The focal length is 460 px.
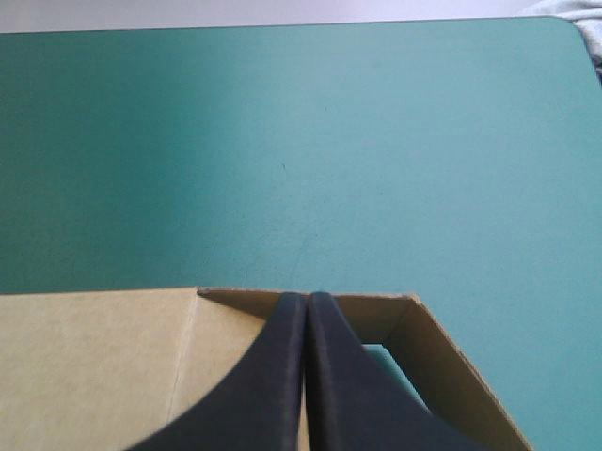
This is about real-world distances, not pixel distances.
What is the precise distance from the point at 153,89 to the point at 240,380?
528 millimetres

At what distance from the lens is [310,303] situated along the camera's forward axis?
0.11 meters

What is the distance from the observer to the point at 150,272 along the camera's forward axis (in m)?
0.44

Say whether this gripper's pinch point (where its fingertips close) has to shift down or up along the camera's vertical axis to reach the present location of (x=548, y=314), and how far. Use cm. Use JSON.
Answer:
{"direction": "down", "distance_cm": 6.4}

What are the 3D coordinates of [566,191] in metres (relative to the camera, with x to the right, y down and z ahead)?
(0.263, -0.012, 0.464)

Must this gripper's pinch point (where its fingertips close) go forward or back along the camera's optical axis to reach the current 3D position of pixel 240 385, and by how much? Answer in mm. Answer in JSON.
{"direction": "back", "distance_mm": 46}

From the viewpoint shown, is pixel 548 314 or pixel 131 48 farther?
pixel 131 48

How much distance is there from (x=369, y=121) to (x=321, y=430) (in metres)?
0.47

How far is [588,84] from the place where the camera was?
0.53 metres

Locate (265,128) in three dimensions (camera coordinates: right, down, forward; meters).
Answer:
(-0.038, -0.084, 0.519)

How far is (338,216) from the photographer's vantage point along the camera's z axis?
0.46 metres

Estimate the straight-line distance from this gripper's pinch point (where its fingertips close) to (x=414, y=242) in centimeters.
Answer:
33.9

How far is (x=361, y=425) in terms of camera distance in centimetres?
6.5

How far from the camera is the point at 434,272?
429 mm

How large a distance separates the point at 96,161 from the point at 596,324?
50.7cm

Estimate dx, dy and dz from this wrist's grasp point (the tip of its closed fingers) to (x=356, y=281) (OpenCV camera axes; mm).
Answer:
(50, 39, 305)

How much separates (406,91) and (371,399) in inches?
19.78

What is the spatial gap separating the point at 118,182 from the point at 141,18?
277 millimetres

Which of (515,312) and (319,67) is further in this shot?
(319,67)

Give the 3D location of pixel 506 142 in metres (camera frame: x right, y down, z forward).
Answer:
(0.219, -0.065, 0.496)

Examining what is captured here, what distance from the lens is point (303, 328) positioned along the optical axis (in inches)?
3.93

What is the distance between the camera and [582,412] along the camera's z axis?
36.7 cm

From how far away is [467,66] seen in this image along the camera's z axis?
55.1 centimetres

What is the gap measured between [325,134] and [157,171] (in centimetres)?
18.6
